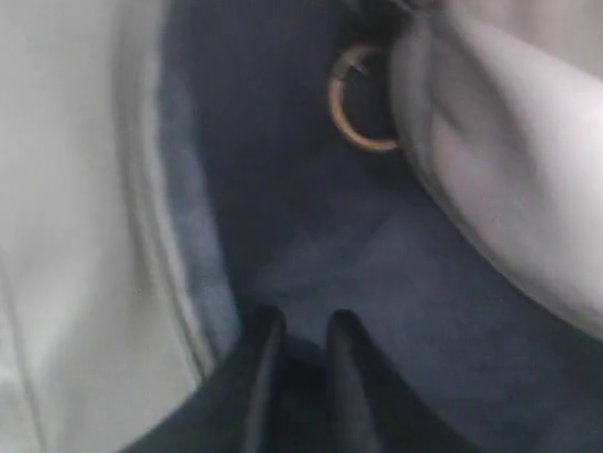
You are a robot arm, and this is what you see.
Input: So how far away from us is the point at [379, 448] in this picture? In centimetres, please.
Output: 7.0 centimetres
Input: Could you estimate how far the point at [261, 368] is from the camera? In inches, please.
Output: 3.6 inches
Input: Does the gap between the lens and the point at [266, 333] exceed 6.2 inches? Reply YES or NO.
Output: NO
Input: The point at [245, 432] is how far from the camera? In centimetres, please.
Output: 7.3 centimetres
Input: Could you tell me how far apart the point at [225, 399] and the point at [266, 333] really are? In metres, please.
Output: 0.023 metres
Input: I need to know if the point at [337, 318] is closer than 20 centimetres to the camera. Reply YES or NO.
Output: YES
